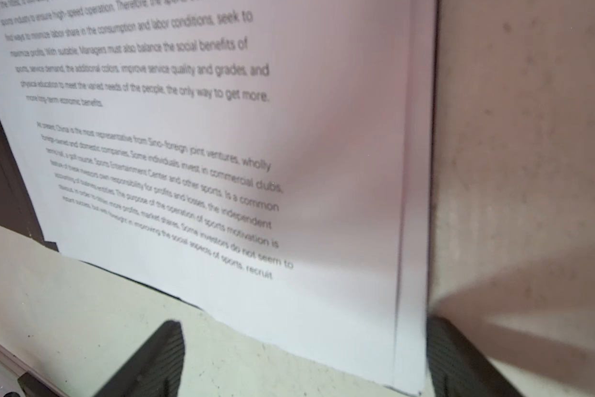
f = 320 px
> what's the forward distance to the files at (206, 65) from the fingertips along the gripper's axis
4.1cm
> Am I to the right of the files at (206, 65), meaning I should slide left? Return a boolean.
True
